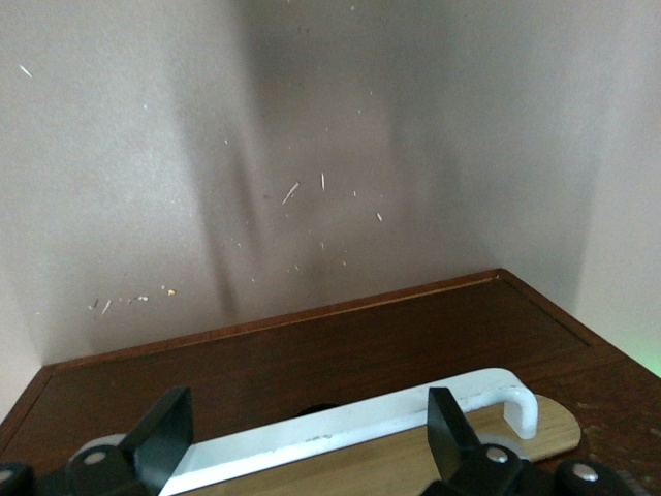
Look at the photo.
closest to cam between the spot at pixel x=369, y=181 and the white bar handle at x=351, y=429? the white bar handle at x=351, y=429
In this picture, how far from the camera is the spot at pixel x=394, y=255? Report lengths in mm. approx. 293 mm
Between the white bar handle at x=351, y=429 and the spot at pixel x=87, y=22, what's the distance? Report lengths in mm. approx. 233 mm
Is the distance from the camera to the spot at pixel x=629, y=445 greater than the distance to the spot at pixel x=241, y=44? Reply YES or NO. NO
